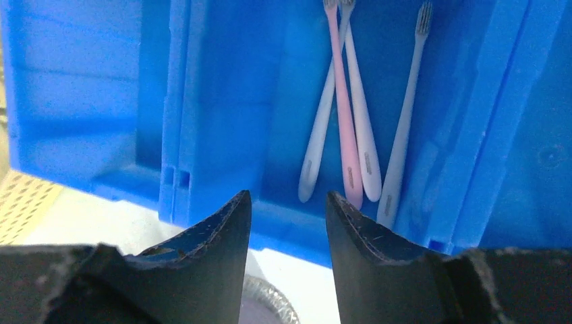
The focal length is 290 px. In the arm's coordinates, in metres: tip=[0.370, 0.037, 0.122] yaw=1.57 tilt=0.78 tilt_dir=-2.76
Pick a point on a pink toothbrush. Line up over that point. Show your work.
Pink toothbrush: at (350, 160)
Spot straight below the gripper: (332, 161)
Gap right in the image ≈ 0.017 m
Gap up in the image ≈ 0.003 m
Image right, in the arm's axes = (cos(yaw), sin(yaw)) = (cos(1.57), sin(1.57)) = (0.001, 1.000)
Image up, in the arm's axes = (-sin(yaw), cos(yaw)) = (-1.000, 0.001)
Move = gap right · image right + gap up · image up = 0.017 · (0.001, 1.000) + 0.003 · (-1.000, 0.001) = (-0.003, 0.017) m
Goal = tip + move = (0.370, 0.037) + (-0.003, 0.017) = (0.367, 0.054) m
Distance to move = √((-0.003)² + 0.017²) = 0.017 m
Lined up to begin with (within 0.02 m)? 0.017 < 0.02, so yes
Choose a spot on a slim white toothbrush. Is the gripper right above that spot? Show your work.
Slim white toothbrush: at (364, 131)
Spot straight below the gripper: (332, 161)
Gap right in the image ≈ 0.027 m
Gap up in the image ≈ 0.027 m
Image right, in the arm's axes = (cos(yaw), sin(yaw)) = (cos(1.57), sin(1.57)) = (0.001, 1.000)
Image up, in the arm's axes = (-sin(yaw), cos(yaw)) = (-1.000, 0.001)
Move = gap right · image right + gap up · image up = 0.027 · (0.001, 1.000) + 0.027 · (-1.000, 0.001) = (-0.027, 0.027) m
Goal = tip + move = (0.370, 0.037) + (-0.027, 0.027) = (0.343, 0.064) m
Distance to move = √((-0.027)² + 0.027²) = 0.038 m
Lined up (within 0.02 m)? 0.038 ≥ 0.02, so no
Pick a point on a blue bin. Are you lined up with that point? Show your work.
Blue bin: at (144, 115)
Spot straight below the gripper: (332, 161)
Gap right in the image ≈ -0.198 m
Gap up in the image ≈ 0.039 m
Image right, in the arm's axes = (cos(yaw), sin(yaw)) = (cos(1.57), sin(1.57)) = (0.001, 1.000)
Image up, in the arm's axes = (-sin(yaw), cos(yaw)) = (-1.000, 0.001)
Move = gap right · image right + gap up · image up = -0.198 · (0.001, 1.000) + 0.039 · (-1.000, 0.001) = (-0.039, -0.198) m
Goal = tip + move = (0.370, 0.037) + (-0.039, -0.198) = (0.331, -0.161) m
Distance to move = √((-0.039)² + (-0.198)²) = 0.202 m
Lined up (within 0.02 m)? 0.202 ≥ 0.02, so no
